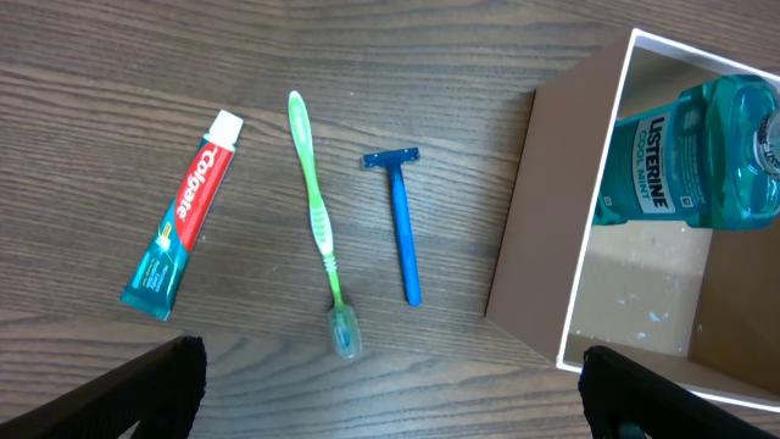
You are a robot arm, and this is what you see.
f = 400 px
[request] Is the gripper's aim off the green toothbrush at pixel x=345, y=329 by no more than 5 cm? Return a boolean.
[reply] false
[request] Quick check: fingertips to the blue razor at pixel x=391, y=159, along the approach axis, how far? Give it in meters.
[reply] about 0.201 m
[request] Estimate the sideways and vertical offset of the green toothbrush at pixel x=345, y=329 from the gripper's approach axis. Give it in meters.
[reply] left: 0.030 m; down: 0.111 m
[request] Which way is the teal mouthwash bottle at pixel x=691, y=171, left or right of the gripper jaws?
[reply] right
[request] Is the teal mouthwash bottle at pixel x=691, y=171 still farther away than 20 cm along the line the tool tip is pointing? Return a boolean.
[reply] false
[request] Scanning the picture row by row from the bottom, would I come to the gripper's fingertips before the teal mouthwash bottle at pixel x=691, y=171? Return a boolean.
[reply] true
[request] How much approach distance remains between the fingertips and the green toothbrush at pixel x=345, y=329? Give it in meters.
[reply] about 0.136 m
